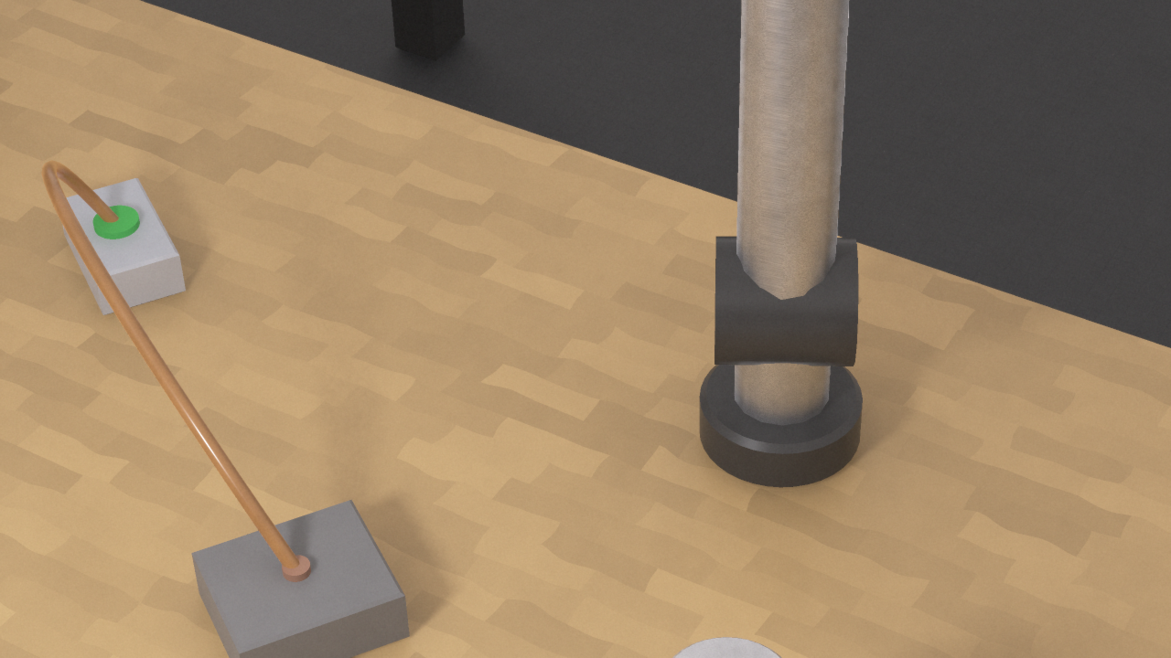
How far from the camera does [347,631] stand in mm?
1289

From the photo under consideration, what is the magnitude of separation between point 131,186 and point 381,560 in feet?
1.31

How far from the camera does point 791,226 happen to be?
1296 millimetres

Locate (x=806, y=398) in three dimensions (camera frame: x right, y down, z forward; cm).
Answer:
(12.8, 4.1, 137.8)

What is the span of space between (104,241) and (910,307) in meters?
0.52

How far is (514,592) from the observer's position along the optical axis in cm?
133.9

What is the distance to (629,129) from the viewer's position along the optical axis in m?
2.97

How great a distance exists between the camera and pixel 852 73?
3048 mm

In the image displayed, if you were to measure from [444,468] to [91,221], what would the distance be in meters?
0.31

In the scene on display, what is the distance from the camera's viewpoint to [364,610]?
50.59 inches

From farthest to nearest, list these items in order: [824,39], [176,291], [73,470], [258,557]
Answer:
[176,291], [73,470], [258,557], [824,39]

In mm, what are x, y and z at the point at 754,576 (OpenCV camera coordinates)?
(95, 140, 1344)

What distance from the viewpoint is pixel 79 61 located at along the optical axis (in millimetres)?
1755

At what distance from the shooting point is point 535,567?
53.28 inches

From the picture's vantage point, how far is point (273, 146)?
1668 millimetres

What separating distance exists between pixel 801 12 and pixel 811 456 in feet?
0.95

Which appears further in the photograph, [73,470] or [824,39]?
[73,470]

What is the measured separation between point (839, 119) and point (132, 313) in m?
0.40

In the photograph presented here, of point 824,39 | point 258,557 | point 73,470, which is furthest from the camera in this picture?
point 73,470

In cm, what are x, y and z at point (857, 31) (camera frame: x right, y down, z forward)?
(35.7, -39.1, 312.1)

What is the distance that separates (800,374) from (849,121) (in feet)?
5.39

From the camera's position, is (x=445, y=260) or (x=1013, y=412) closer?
(x=1013, y=412)
